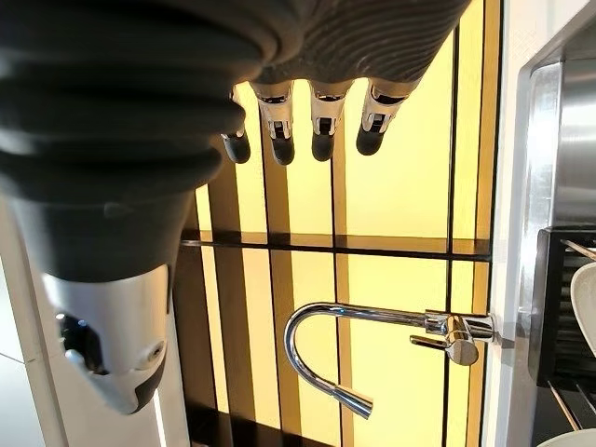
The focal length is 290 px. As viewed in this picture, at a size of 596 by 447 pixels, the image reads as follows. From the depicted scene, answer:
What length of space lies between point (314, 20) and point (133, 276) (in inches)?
2.87

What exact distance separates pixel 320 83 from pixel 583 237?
17.24 inches

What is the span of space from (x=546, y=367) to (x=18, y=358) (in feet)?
2.60

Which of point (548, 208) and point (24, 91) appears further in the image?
point (548, 208)

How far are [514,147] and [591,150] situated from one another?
0.09m

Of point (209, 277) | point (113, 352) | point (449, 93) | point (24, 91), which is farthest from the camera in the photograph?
point (209, 277)

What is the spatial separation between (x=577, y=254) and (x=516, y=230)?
9.1 centimetres

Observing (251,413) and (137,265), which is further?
(251,413)

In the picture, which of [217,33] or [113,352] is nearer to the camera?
[217,33]

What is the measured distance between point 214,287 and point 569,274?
0.83 metres

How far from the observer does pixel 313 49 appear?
8.1 cm

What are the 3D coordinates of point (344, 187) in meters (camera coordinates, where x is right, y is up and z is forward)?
(0.155, 0.129, 0.756)

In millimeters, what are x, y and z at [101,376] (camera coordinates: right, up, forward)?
(-44, -33, 72)

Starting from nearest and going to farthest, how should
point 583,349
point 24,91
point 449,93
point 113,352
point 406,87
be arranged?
point 24,91
point 113,352
point 406,87
point 583,349
point 449,93

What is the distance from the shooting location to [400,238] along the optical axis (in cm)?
71.5

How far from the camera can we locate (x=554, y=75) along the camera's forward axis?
38.2 cm

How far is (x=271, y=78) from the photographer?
0.10m

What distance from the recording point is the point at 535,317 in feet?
1.33

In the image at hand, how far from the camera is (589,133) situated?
0.37m

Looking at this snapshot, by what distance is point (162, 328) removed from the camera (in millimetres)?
78

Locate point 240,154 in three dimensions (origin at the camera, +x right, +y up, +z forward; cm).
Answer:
(-2.3, 4.6, 16.0)

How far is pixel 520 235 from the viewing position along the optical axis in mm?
439

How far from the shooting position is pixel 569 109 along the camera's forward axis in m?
0.38
